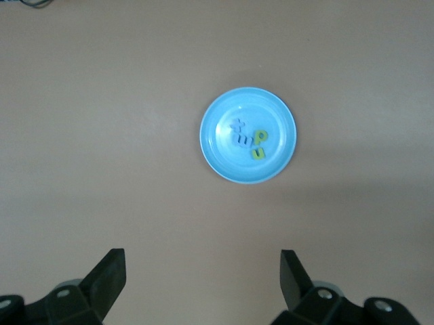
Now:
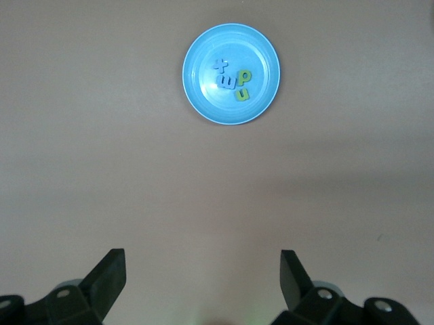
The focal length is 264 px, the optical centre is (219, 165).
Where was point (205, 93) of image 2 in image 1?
[221, 150]
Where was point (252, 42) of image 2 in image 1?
[270, 105]
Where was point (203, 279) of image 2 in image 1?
out of view
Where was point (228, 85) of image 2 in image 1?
[244, 144]
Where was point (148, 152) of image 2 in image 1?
[161, 203]
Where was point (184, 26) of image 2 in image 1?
[204, 86]
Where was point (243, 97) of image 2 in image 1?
[258, 156]
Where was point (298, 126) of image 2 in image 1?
[311, 187]
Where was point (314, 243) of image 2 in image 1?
hidden
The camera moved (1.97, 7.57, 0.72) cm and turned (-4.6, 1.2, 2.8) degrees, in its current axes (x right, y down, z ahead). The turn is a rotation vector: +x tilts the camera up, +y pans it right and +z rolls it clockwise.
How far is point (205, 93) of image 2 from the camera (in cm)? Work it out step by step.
Same point in image 1: (221, 150)
Lens distortion: small
Corrected for the turn = (221, 150) rotated by (4.6, -1.2, -2.8) degrees = (214, 129)
Shift in y = 129 - 93 = 36 px
Pixels from centre = 129 - 165 = -36 px
Depth = (focal length × move down - pixels from centre × move ahead) / shift = (264 × 7.57 - (-36) × 0.72) / 36 = (1998.48 - (-25.92)) / 36 = 2024.4 / 36 = 56.2 cm
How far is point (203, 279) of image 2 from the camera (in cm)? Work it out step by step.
Same point in image 1: out of view, so can't triangulate
Depth ≈ 65.2 cm
